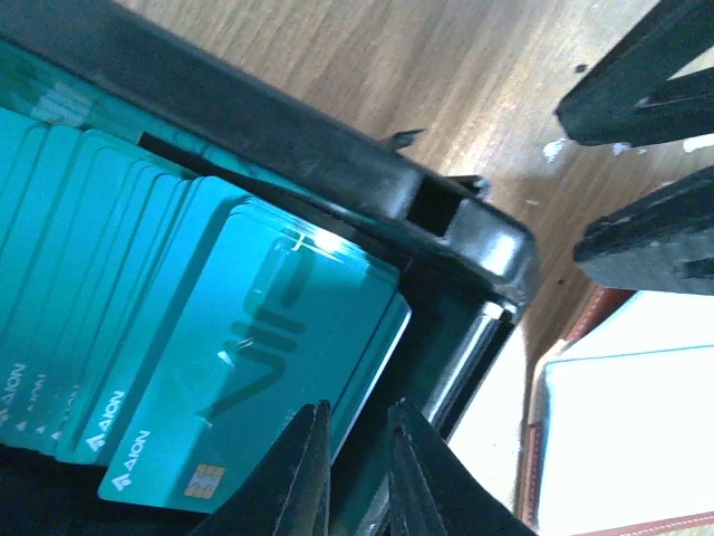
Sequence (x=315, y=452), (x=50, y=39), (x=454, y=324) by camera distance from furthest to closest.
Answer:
(x=454, y=324), (x=315, y=452), (x=50, y=39)

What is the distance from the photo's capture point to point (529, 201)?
0.149 meters

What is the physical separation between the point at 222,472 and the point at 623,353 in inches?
6.02

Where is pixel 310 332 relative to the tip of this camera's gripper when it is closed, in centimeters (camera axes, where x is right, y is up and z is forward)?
(-1.3, 1.8, 2.8)

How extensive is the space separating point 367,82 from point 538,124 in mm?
59

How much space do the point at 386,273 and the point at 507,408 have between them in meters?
0.081

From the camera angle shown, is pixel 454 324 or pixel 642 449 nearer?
pixel 454 324

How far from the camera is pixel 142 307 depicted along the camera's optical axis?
0.369 ft

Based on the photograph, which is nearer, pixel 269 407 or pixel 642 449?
pixel 269 407

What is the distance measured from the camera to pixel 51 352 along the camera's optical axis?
11.3 cm

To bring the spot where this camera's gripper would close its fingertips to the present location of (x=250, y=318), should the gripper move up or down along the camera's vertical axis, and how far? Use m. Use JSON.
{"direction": "up", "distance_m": 0.022}

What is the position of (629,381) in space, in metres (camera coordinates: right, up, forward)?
(0.109, -0.043, 0.172)

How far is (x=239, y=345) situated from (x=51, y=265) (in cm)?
5.1

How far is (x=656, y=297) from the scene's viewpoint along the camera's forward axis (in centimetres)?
16.7

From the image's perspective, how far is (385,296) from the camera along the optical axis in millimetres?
127

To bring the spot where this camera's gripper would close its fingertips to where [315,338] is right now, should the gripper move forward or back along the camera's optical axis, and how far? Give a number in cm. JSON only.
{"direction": "forward", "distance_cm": 2.8}

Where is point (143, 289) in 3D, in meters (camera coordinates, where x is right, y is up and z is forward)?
(-0.055, -0.004, 0.113)

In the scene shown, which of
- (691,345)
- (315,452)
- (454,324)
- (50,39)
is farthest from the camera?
(691,345)

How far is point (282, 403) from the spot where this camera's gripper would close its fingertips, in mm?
38

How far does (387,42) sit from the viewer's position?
0.427 ft

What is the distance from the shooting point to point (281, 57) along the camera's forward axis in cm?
12.5

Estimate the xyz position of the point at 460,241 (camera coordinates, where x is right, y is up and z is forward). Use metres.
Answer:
(0.015, 0.004, 0.063)

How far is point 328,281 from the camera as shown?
12.1 centimetres

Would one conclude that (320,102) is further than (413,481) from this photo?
Yes

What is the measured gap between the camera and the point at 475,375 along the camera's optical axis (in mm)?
118

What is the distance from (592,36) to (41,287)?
0.180 m

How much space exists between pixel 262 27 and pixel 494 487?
0.181 metres
